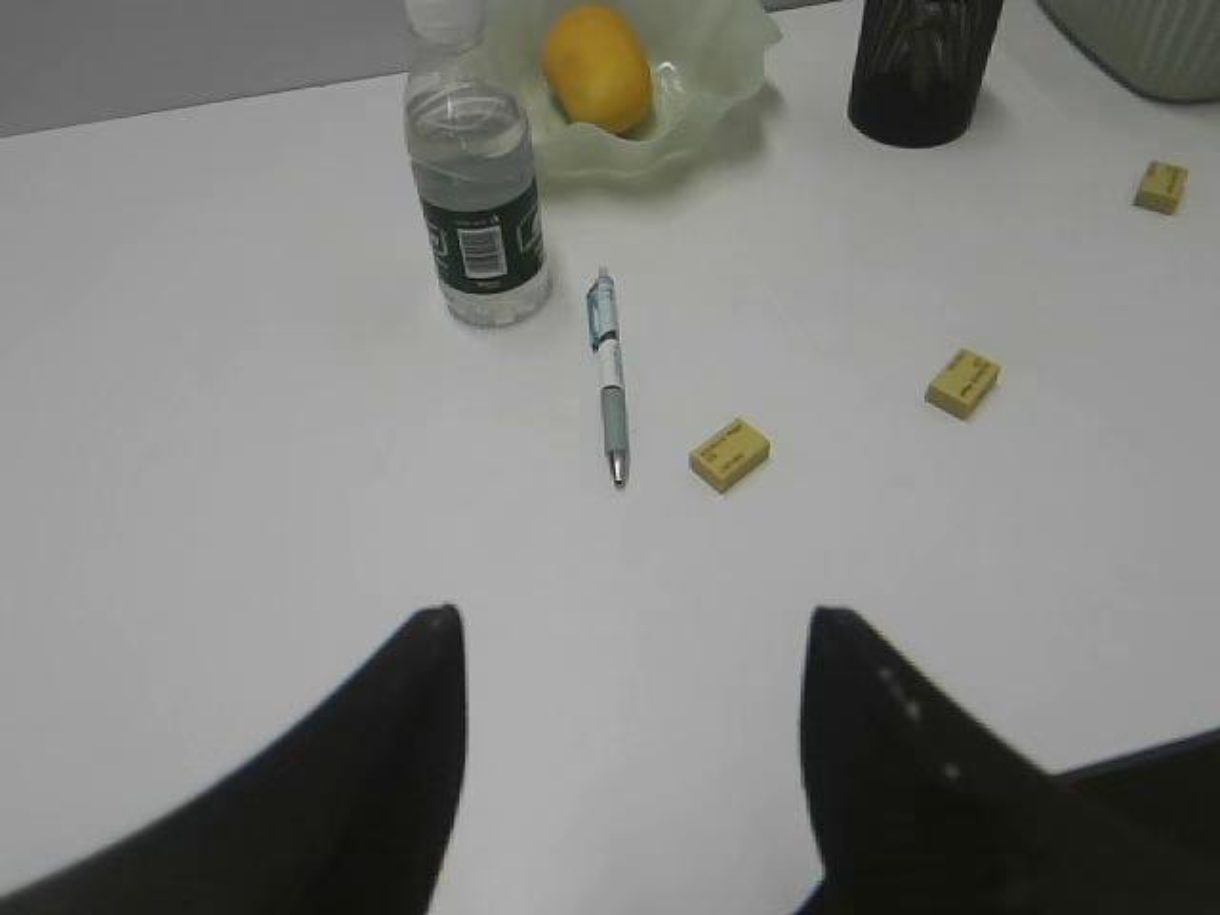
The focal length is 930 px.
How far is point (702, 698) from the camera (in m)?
0.362
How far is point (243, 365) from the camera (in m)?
0.494
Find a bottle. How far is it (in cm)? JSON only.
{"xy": [475, 191], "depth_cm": 44.0}
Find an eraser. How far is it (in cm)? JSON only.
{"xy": [729, 454], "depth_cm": 42.6}
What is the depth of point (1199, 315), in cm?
48.3
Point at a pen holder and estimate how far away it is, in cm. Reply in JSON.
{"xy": [925, 69], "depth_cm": 56.5}
